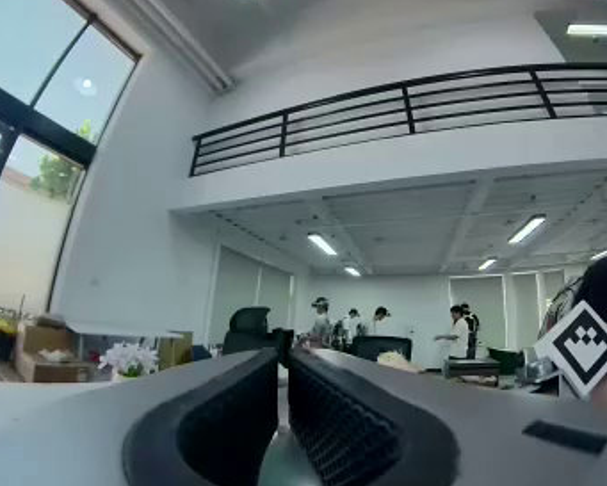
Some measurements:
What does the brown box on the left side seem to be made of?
Cardboard
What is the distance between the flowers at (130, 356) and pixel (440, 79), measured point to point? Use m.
about 3.52 m
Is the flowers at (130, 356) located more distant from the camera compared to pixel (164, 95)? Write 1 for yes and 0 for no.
0
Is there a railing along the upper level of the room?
Yes, there is.
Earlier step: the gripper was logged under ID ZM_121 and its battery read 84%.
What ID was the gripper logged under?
ZM_121
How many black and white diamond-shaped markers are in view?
There is one diamond-shaped marker.
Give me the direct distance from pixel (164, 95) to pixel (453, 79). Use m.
about 3.87 m
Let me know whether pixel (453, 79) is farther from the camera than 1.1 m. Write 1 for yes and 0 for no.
1
